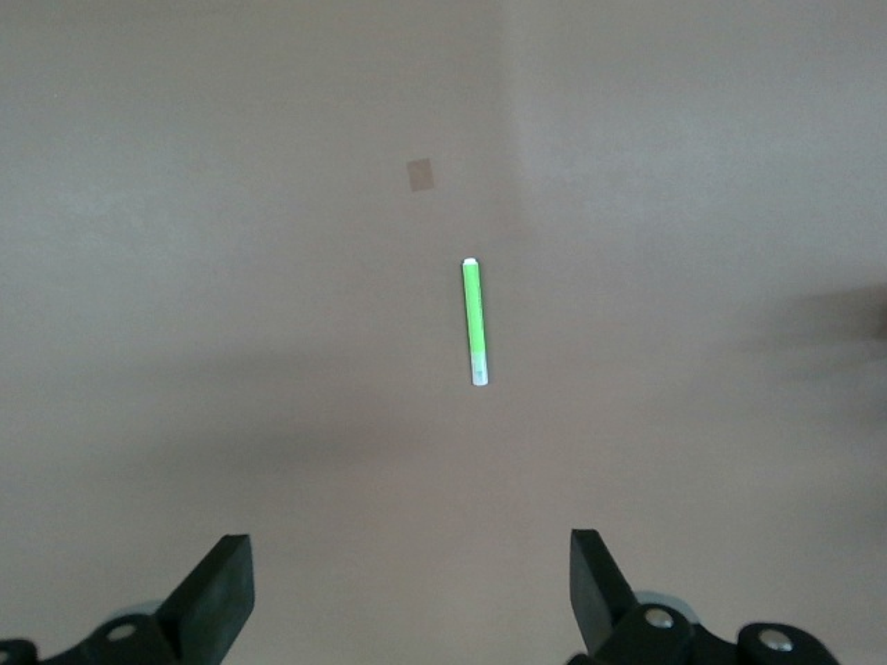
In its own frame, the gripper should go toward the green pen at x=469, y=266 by 3.1 cm to the right and 10.1 cm up.
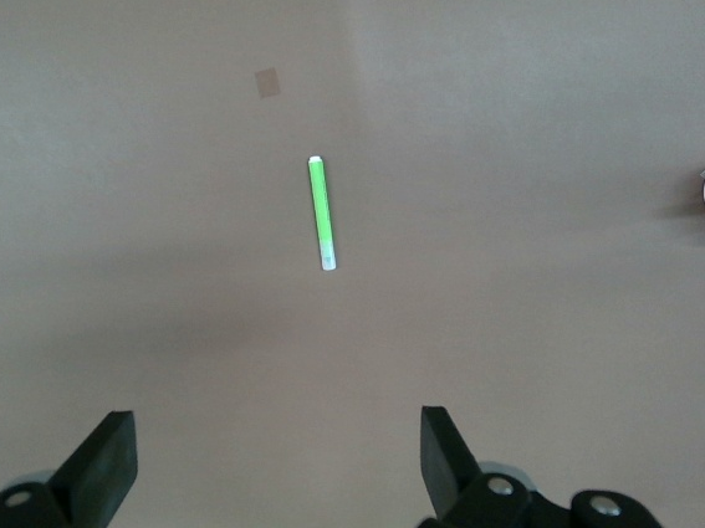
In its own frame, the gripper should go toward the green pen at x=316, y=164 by 1.6 cm to the right and 10.8 cm up.
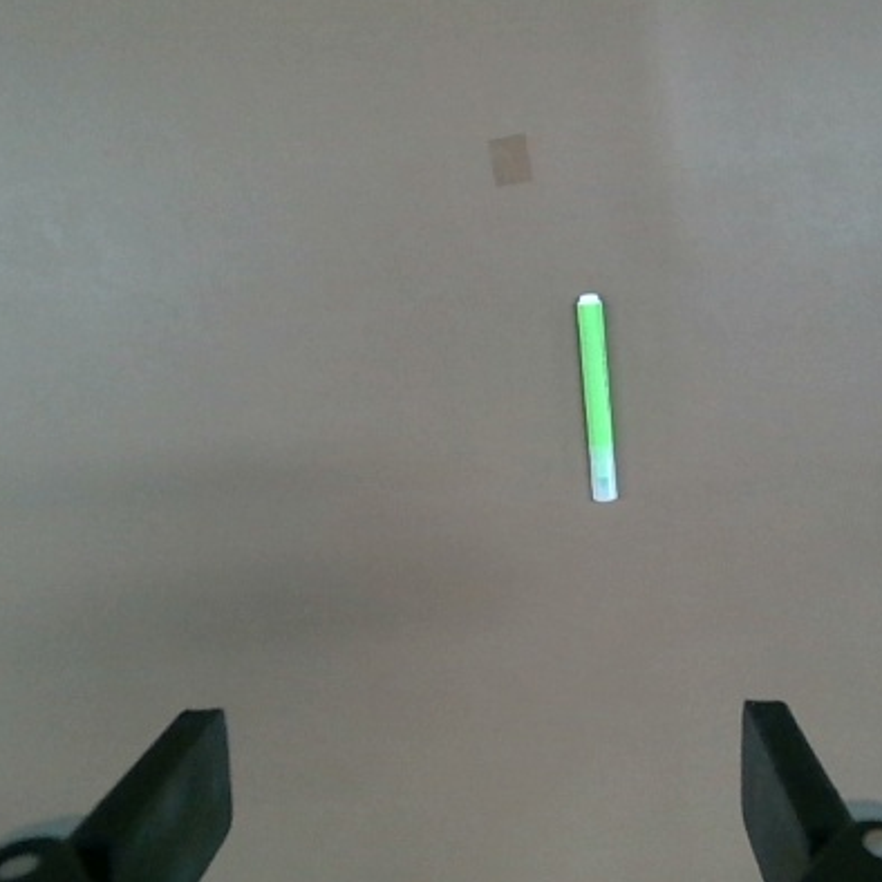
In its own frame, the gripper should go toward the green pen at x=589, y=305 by 3.8 cm to the right and 8.3 cm up.
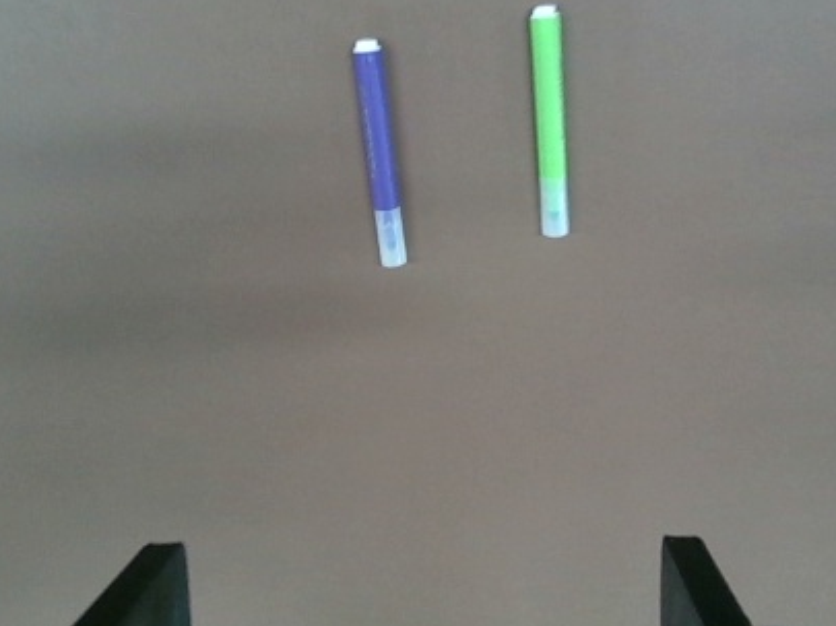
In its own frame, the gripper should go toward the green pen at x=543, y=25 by 4.6 cm to the right and 16.3 cm up.
